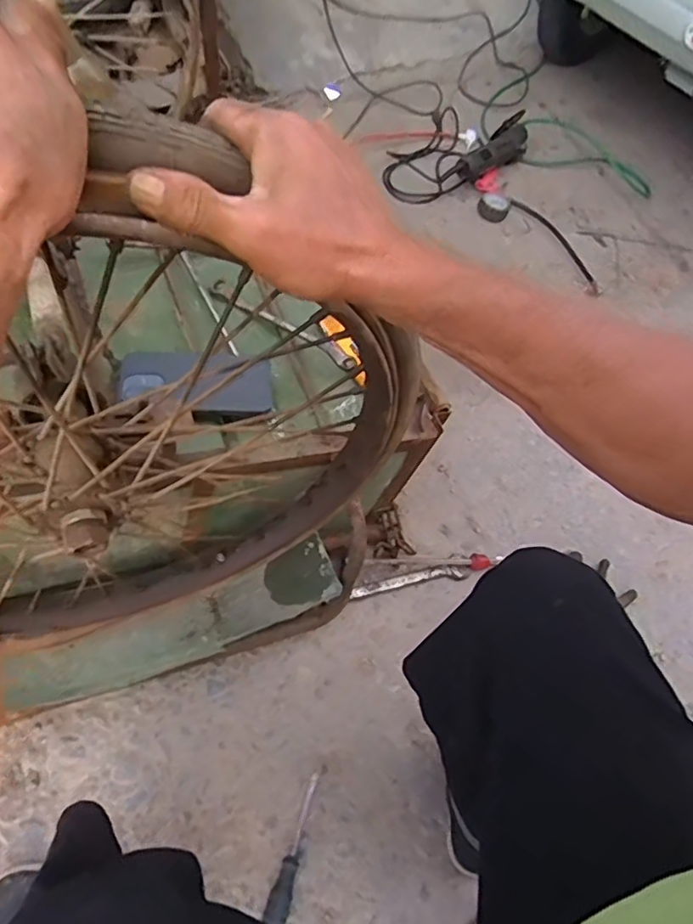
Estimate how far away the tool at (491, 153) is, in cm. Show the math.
Edge pixels: (457, 175), (527, 132)
Real size parallel to the image plane: about 19.5 cm
Size in pixels = sqrt((527 - 457)^2 + (175 - 132)^2) = 82 px
Focal length: about 600 px
Distance from the camera = focal length * real size / size in pixels = 600 * 19.5 / 82 = 142.7 cm
